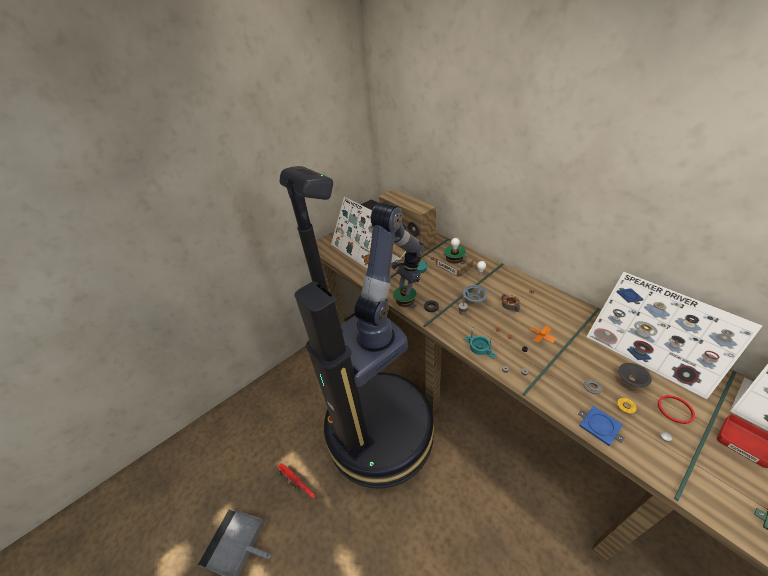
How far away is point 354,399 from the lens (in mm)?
1494

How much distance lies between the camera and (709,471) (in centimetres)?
108.7

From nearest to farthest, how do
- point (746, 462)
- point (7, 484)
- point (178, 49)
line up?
point (746, 462)
point (178, 49)
point (7, 484)

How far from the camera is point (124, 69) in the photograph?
130.8 centimetres

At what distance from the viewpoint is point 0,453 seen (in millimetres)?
1595

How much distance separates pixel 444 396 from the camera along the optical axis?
2.242 metres

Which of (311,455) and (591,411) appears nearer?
(591,411)

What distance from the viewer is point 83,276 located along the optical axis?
1.509 meters

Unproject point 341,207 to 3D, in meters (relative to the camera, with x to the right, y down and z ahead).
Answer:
(-0.251, -0.475, 2.106)

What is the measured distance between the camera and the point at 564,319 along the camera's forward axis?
159.0 cm

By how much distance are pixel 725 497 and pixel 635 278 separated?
28.72 inches

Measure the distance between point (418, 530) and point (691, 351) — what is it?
139.4 centimetres

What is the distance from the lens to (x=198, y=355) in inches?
81.25

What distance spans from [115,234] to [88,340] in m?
0.525

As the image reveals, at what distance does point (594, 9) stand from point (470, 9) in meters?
0.481

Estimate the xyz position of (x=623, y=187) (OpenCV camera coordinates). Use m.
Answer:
(0.884, -0.371, 1.318)

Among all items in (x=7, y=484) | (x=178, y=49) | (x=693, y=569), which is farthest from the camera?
(x=7, y=484)

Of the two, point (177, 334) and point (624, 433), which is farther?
point (177, 334)

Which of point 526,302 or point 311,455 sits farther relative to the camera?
point 311,455

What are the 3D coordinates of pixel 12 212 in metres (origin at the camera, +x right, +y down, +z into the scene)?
(-1.328, -0.270, 1.277)

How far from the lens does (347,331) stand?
157.6 centimetres

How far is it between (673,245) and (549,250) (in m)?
0.475

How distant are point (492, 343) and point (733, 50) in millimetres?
1143
